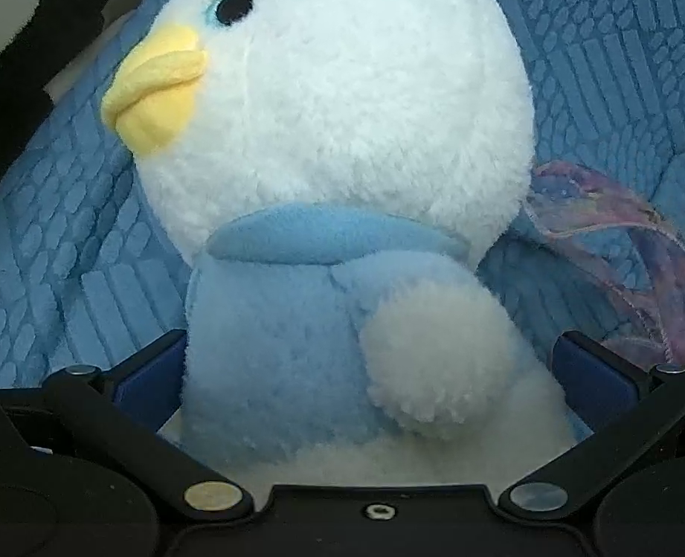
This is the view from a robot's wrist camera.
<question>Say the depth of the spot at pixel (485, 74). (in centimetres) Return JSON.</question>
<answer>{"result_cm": 13.3}</answer>
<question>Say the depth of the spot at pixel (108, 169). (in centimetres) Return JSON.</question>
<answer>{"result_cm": 21.5}</answer>
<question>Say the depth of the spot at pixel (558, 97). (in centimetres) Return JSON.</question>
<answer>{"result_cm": 30.0}</answer>
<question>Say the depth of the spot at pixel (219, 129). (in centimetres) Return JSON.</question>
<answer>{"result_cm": 13.0}</answer>
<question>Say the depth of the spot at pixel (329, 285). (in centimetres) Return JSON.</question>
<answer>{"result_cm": 12.6}</answer>
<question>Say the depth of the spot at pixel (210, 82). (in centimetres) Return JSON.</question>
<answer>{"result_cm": 12.8}</answer>
